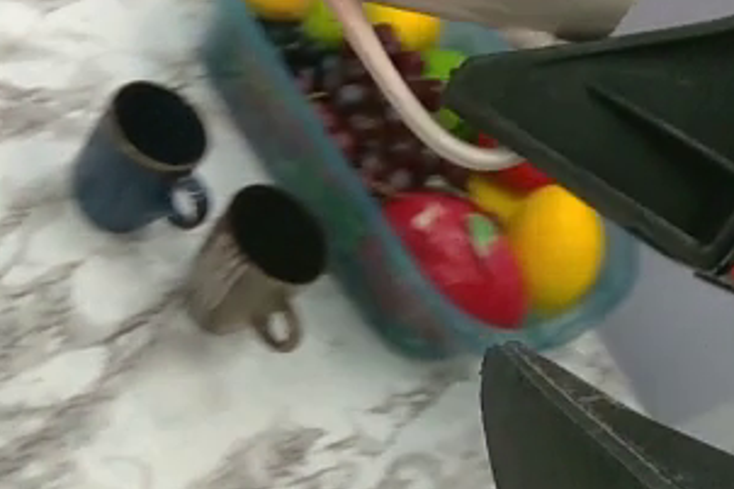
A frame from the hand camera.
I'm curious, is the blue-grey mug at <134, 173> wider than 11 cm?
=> nope
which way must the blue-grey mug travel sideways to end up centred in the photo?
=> right
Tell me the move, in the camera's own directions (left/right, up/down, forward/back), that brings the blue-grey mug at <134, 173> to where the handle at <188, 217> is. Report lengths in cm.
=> 2.8 cm right, 2.4 cm down, 2.4 cm forward
